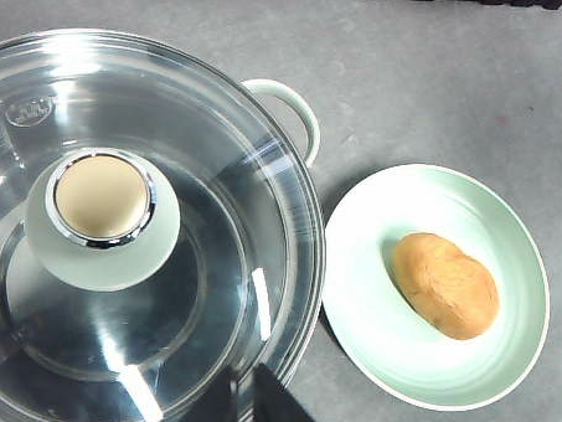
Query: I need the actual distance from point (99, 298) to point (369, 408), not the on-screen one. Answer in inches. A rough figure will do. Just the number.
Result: 9
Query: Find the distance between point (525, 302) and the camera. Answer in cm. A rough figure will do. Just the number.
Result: 50
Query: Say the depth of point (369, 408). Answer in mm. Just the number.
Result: 441
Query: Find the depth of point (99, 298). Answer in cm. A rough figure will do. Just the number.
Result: 39
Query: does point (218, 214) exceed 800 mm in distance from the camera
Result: no
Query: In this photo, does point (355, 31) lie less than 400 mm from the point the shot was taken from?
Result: no
